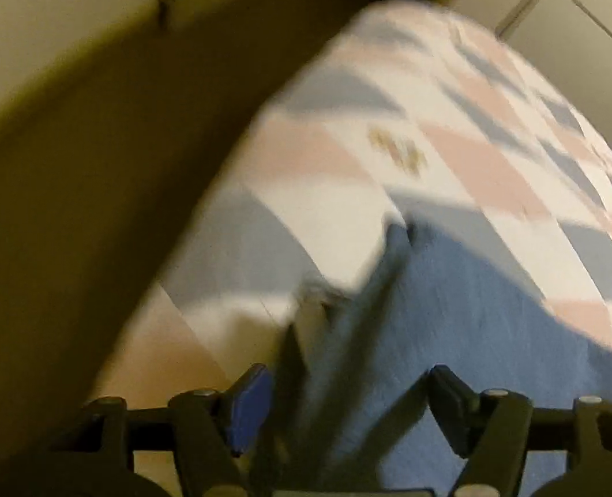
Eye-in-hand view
Prompt: Does the camera see the surface at (593, 61) from a shorter distance than the surface at (156, 83)? Answer yes or no.
Response: No

Prompt: The surface at (134, 174) — depth? A rough figure will do. Tell me briefly.
Response: Somewhere near 1057 millimetres.

Prompt: Give me the direct distance from the surface at (134, 174) to the surface at (166, 158). A rough figure will do. Answer in a sentence.
Response: I'd say 105 millimetres.

Prompt: What's the distance to the surface at (606, 79) from the camera position? A rough figure will do. Tell me briefly.
Response: 1539 millimetres.

Prompt: For the surface at (166, 158) and the surface at (380, 420), which is farther from the camera? Answer in a sentence.
Response: The surface at (166, 158) is the more distant one.

Prompt: Estimate the true distance between the surface at (593, 61) and the surface at (382, 392). A rough figure will do. Answer in a sentence.
Response: I'd say 2084 millimetres.

